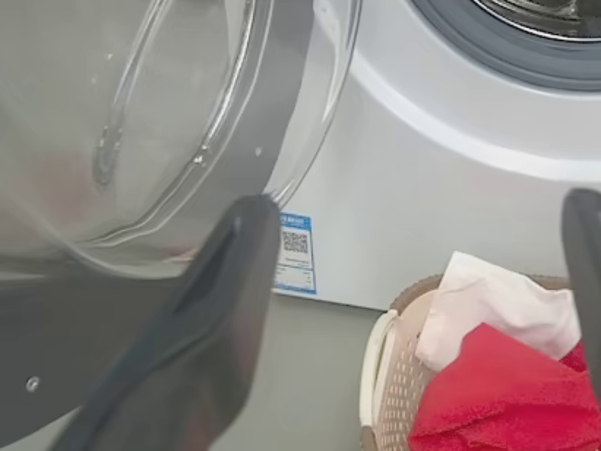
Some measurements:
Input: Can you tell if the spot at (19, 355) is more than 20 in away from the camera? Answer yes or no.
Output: no
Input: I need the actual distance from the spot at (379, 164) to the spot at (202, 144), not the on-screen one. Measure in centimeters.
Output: ~24.8 cm
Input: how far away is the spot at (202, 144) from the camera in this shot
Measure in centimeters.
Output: Maybe 45.8 cm.
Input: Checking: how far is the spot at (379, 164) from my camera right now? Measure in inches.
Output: 26.3 in from the camera.
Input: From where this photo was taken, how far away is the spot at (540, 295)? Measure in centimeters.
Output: It's about 61.7 cm away.
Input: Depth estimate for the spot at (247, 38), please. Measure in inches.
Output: 18.2 in from the camera.
